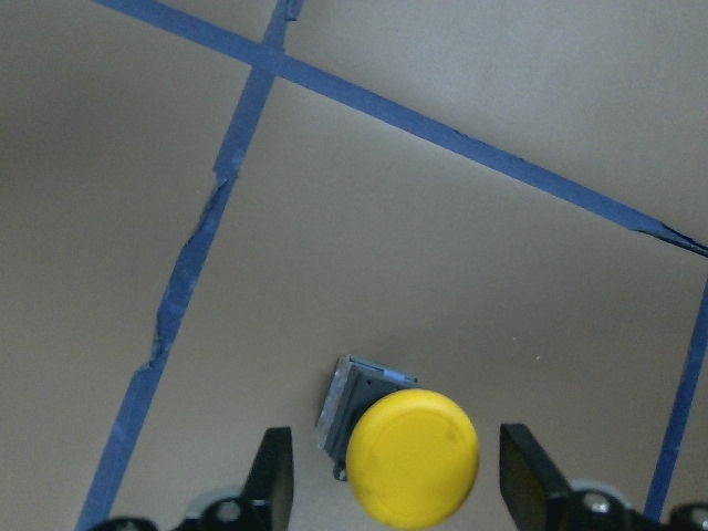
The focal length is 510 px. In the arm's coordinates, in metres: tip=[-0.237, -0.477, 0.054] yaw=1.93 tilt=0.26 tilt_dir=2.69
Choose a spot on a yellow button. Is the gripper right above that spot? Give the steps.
Yellow button: pixel (412, 457)
Where the gripper would land: (395, 454)
Gap right in the picture: about 0.001 m
Gap up in the picture: about 0.004 m
Picture right, in the arm's axes = (cos(yaw), sin(yaw)) = (cos(1.93), sin(1.93)) = (-0.352, 0.936)
Picture up, in the arm's axes = (-sin(yaw), cos(yaw)) = (-0.936, -0.352)
Move = gap right * picture right + gap up * picture up = 0.001 * (-0.352, 0.936) + 0.004 * (-0.936, -0.352) = (-0.004, 0.000) m
Target = tip + move = (-0.237, -0.477) + (-0.004, 0.000) = (-0.241, -0.477) m
Length of the move = sqrt((-0.004)^2 + 0.000^2) = 0.004 m
Lined up (within 0.02 m)? 0.004 < 0.02, so yes
